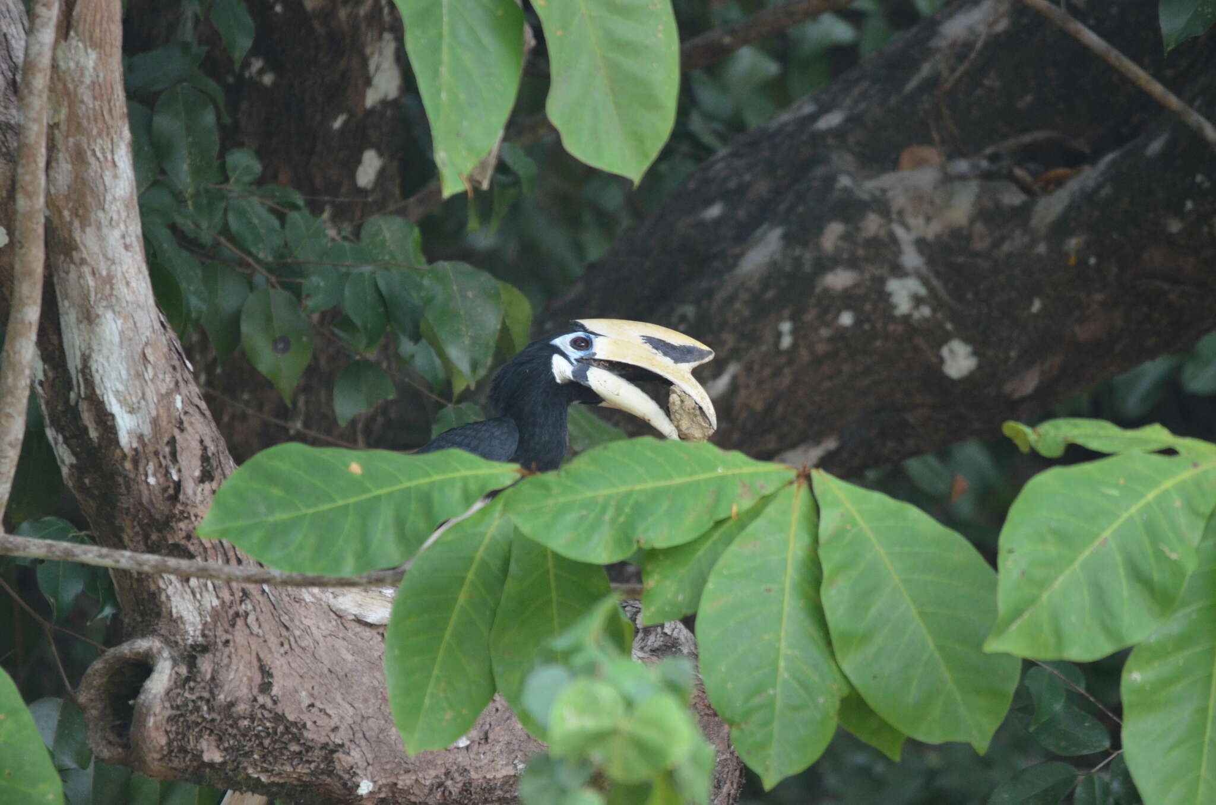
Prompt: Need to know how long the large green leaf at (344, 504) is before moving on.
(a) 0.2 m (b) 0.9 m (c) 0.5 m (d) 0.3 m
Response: a

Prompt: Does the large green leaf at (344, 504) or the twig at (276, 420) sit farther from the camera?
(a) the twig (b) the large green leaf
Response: a

